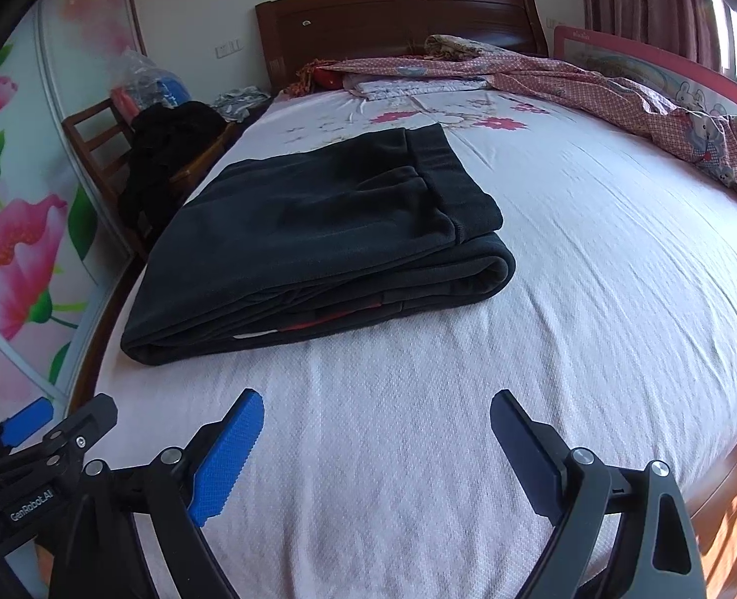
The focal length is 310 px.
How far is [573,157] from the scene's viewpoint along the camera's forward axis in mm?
363

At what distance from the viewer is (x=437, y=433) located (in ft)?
0.498

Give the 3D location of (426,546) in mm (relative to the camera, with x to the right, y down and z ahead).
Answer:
(27, 120, 112)

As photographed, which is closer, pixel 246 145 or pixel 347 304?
pixel 347 304

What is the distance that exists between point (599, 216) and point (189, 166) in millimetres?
1013

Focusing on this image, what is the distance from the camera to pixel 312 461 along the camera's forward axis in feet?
0.497

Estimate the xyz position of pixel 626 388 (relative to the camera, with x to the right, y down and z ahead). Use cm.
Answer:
(16.3, 5.5, 13.9)

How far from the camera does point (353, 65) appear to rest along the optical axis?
3.369 ft

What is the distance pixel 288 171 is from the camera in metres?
0.295

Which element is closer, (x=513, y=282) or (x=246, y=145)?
(x=513, y=282)

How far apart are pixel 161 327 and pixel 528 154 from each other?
1.579 feet

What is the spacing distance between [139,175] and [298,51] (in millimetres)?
1175

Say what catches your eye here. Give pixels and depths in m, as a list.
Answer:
- pants (323, 237): 0.201 m
- bed (603, 287): 0.192 m

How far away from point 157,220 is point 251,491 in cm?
96.1

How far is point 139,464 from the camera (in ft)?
0.501

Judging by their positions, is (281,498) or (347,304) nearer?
(281,498)

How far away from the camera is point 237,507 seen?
0.135 m

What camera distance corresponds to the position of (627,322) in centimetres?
16.8
